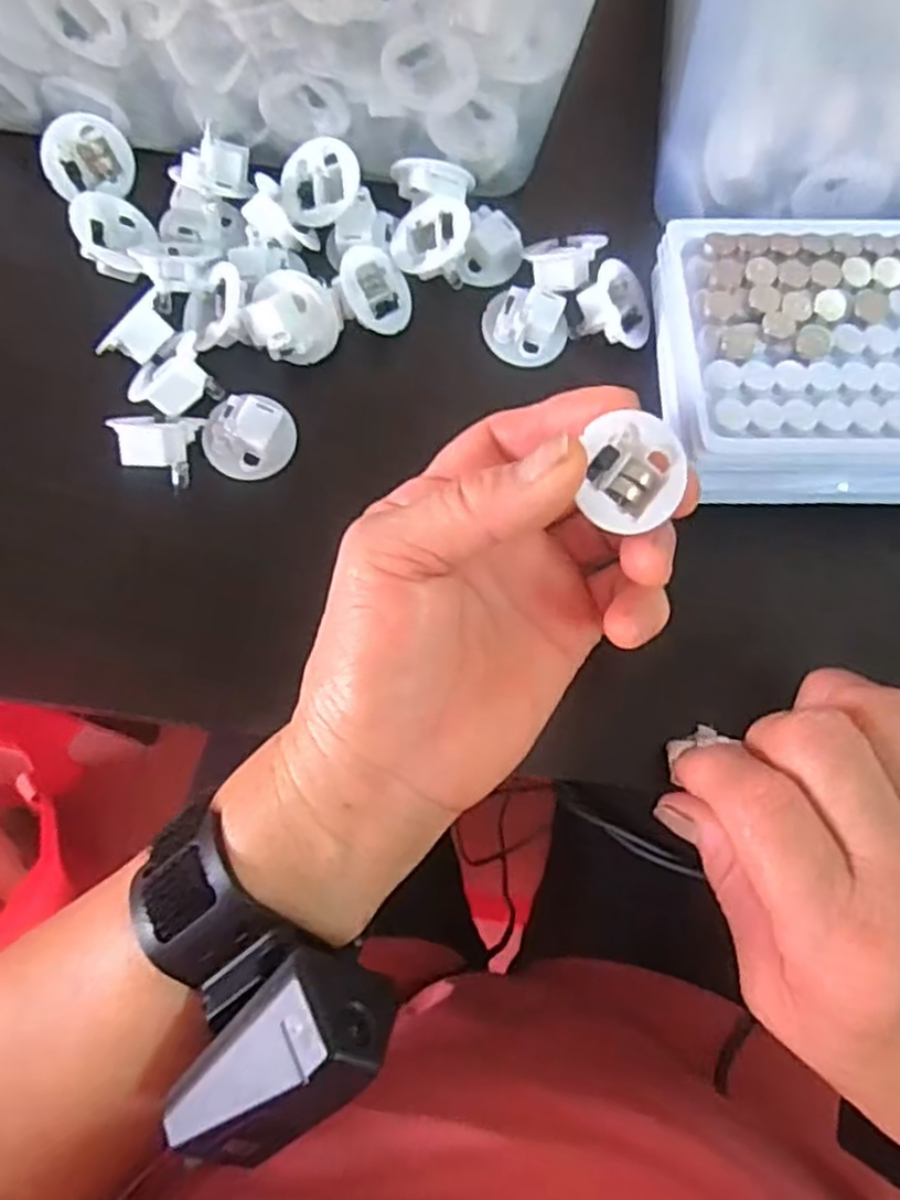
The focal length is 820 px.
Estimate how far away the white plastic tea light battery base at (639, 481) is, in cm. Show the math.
Endpoints: (631, 409), (631, 536)
Real size ≈ 3.6 cm
Apparent size = 536 - 409 = 127 px
Depth = focal length * real size / apparent size = 820 * 3.6 / 127 = 23.2 cm
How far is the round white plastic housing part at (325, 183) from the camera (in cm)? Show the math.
Endpoints: (320, 137), (320, 228)
Real size ≈ 3.6 cm
Apparent size = 228 - 137 = 91 px
Depth = focal length * real size / apparent size = 820 * 3.6 / 91 = 32.4 cm
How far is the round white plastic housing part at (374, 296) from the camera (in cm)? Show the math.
Endpoints: (348, 249), (401, 332)
Real size ≈ 3.8 cm
Apparent size = sqrt((401 - 348)^2 + (332 - 249)^2) = 98 px
Depth = focal length * real size / apparent size = 820 * 3.8 / 98 = 31.8 cm
